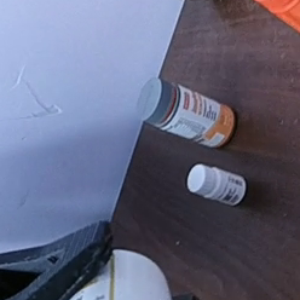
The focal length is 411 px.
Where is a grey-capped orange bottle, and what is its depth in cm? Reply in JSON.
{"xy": [188, 112], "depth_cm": 43.1}
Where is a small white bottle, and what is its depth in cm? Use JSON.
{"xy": [217, 183], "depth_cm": 41.4}
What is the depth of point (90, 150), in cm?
71.7
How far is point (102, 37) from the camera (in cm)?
66.1
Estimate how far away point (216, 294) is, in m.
0.439
